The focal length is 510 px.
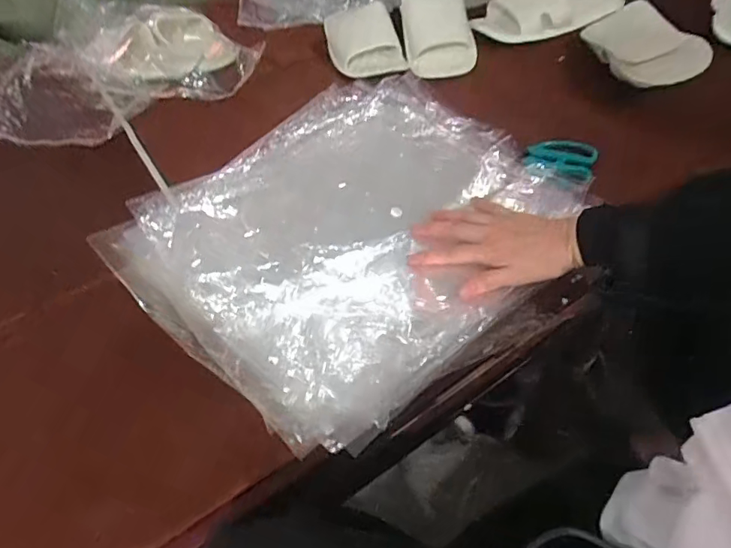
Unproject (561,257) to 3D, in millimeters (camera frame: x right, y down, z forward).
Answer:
(188, -16, 489)

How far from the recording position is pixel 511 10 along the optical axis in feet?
2.737

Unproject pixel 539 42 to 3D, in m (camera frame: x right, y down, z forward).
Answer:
(0.311, -0.414, 0.909)

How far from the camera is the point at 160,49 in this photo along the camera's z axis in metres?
0.894

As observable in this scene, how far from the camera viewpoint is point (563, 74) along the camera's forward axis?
0.860m

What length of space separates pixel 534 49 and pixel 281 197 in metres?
0.610

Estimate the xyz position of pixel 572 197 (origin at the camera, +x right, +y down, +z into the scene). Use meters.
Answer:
(0.236, -0.087, 0.581)

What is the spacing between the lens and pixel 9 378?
49.7cm

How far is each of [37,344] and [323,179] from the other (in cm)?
35.2

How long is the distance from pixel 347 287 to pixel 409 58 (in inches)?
19.24

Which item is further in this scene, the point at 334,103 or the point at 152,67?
the point at 152,67

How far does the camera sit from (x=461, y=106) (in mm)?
911

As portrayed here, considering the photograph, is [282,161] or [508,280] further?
[282,161]

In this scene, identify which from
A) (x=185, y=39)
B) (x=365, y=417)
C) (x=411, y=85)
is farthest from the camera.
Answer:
(x=185, y=39)

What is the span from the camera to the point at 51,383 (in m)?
0.498

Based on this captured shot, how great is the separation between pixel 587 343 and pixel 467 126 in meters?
0.401

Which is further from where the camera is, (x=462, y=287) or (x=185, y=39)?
(x=185, y=39)

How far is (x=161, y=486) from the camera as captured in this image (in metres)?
0.430

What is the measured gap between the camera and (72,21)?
0.905m

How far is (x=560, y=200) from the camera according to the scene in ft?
1.891

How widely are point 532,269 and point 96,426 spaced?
0.444m

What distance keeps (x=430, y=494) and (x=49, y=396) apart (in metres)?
0.916

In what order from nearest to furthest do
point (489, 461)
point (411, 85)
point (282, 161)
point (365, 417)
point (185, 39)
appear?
1. point (365, 417)
2. point (282, 161)
3. point (411, 85)
4. point (185, 39)
5. point (489, 461)
